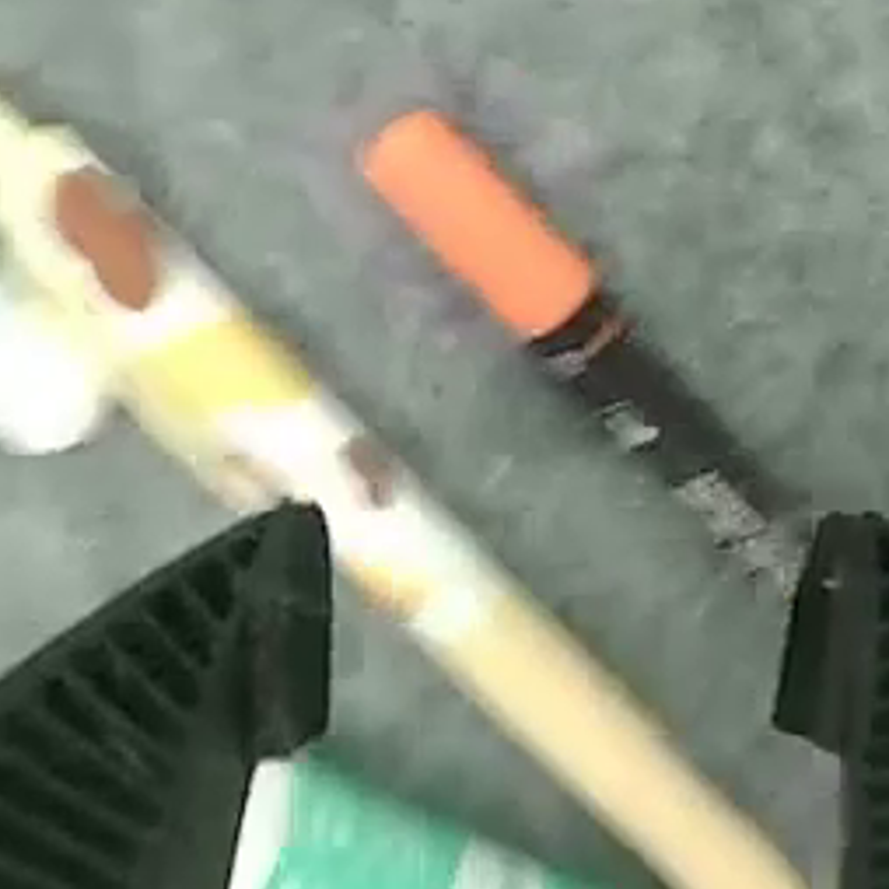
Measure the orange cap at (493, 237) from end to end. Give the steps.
Physical span: about 3.0 cm
Endpoints: (385, 129), (568, 312)
Apparent span = sqrt((568 - 385)^2 + (312 - 129)^2) = 259 px
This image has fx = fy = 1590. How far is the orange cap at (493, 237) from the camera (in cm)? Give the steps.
Depth = focal length * physical span / apparent span = 1590 * 3.0 / 259 = 18.4 cm
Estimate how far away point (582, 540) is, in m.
0.191
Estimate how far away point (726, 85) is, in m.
0.179
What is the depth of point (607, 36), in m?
0.175
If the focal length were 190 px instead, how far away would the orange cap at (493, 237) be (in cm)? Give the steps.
Depth = focal length * physical span / apparent span = 190 * 3.0 / 259 = 2.2 cm
